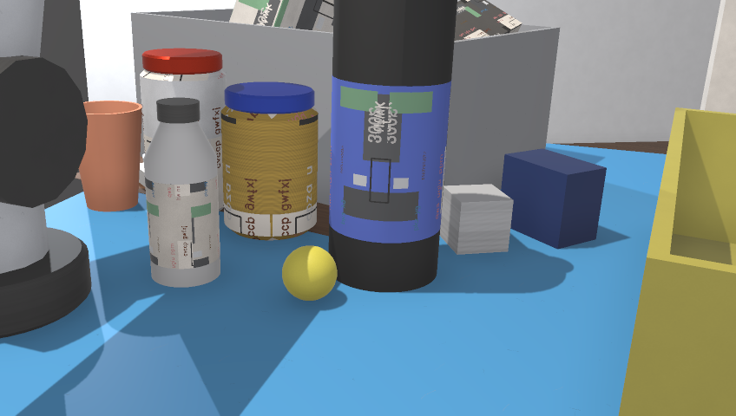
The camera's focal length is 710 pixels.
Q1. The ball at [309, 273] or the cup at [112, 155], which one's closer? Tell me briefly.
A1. The ball, by the look of it.

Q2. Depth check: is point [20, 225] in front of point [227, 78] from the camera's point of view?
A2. Yes.

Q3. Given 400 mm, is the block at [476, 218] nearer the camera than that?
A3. No.

